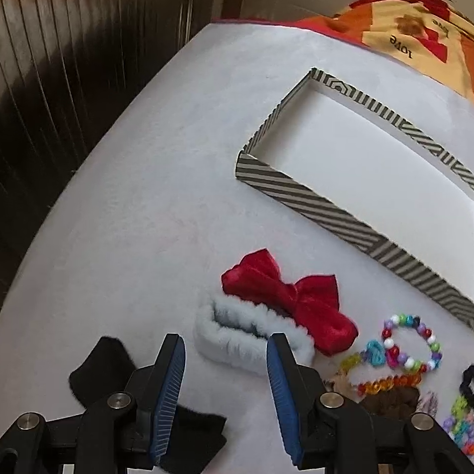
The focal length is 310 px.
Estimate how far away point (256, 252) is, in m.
0.250
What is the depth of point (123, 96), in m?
0.458
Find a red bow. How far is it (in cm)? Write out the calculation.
Pixel: (311, 301)
Edge pixels: (241, 260), (358, 332)
Apparent size = √((358 - 241)² + (332 - 260)²) = 137 px
True size ≈ 10.8 cm
Depth = focal length · true size / apparent size = 310 · 10.8 / 137 = 24.4 cm
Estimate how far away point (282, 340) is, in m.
0.112
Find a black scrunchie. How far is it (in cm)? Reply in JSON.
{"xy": [466, 393], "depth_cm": 22.0}
